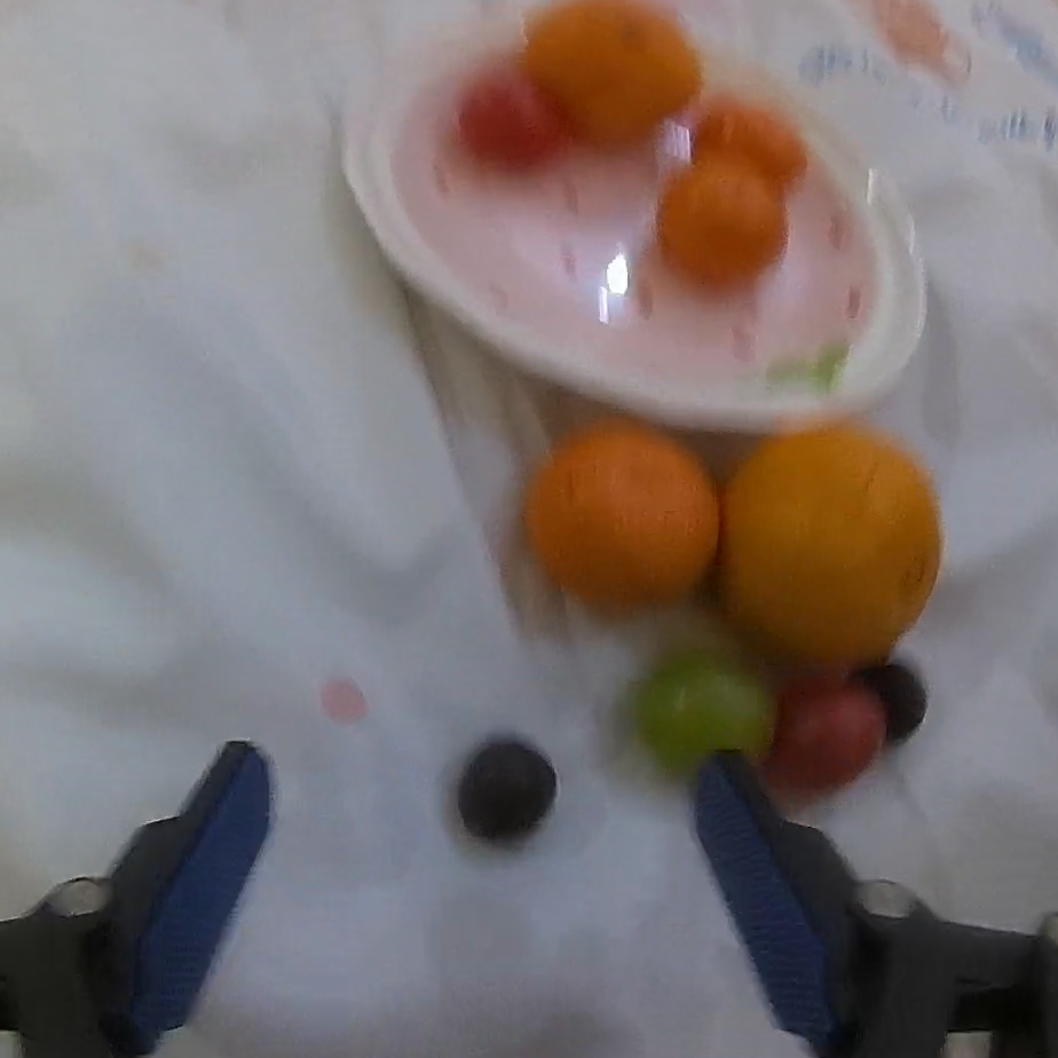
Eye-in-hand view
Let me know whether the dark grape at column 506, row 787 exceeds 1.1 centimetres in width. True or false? true
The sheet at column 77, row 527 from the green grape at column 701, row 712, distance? Roughly 14.8 centimetres.
